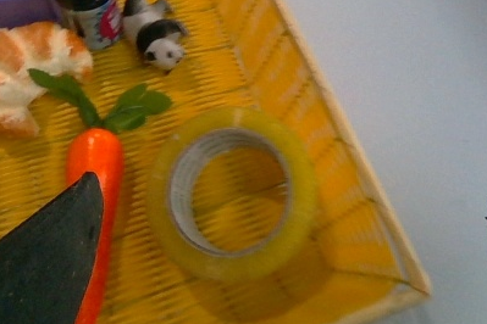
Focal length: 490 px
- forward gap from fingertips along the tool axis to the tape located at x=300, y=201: 5.7 inches.
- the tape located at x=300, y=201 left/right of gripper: Right.
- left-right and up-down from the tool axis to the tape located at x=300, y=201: Right by 0.9 inches; down by 5.4 inches.
